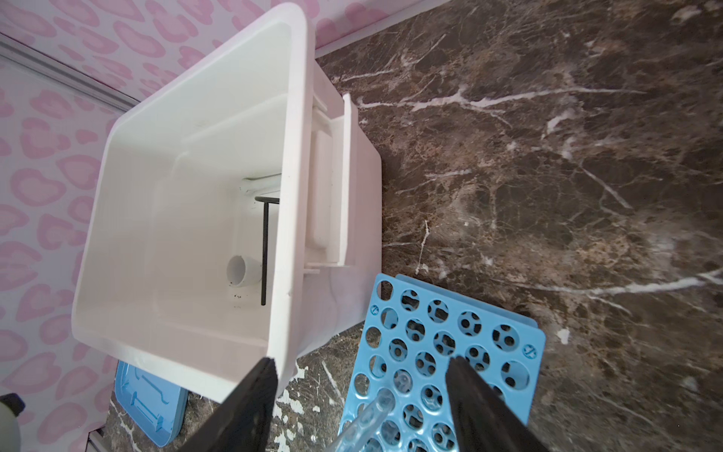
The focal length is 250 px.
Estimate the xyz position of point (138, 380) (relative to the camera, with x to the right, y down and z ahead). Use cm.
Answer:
(-44.2, 28.7, 50.6)

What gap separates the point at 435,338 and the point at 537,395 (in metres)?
0.098

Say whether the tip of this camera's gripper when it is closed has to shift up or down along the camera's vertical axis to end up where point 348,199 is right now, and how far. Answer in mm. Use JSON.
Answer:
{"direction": "up", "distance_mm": 65}

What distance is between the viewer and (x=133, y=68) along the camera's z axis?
1.712ft

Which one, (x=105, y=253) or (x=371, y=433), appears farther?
(x=105, y=253)

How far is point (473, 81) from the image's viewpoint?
272 mm

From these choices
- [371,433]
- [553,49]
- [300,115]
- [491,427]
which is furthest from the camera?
[553,49]

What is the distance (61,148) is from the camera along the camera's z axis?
550 mm

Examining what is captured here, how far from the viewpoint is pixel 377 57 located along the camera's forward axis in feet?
1.122

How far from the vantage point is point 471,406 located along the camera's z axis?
0.069 m

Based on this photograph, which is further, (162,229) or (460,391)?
(162,229)

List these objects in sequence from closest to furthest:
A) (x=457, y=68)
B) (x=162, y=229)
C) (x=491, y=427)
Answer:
(x=491, y=427)
(x=457, y=68)
(x=162, y=229)

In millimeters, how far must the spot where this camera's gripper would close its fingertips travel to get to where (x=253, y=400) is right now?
36

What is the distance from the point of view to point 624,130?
0.205 m

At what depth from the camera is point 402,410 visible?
201mm

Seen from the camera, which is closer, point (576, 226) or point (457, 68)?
point (576, 226)

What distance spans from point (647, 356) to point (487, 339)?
115 mm

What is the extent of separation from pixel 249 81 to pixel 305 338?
215 millimetres

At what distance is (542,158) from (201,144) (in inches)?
15.49

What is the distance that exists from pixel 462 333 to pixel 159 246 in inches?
15.05

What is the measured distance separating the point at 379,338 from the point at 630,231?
21.2cm

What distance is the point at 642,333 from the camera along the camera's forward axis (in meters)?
0.182

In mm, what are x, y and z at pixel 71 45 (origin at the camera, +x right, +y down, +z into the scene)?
(-543, -321, 477)

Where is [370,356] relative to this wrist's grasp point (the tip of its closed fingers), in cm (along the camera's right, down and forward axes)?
(1.1, 5.5, 12.6)

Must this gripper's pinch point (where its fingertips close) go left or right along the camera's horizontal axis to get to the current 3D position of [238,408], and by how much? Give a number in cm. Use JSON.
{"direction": "left", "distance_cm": 3.1}

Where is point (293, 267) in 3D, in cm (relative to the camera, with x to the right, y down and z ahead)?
(-3.4, 2.0, 13.2)

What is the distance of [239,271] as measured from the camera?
1.167ft
